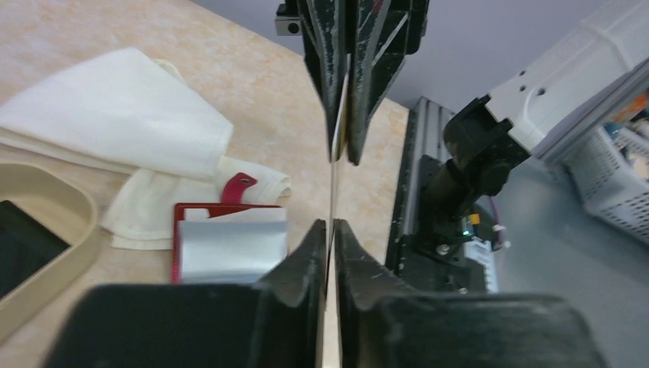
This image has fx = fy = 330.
Distance from the fingertips to the white cloth at (113, 116): 12 inches.
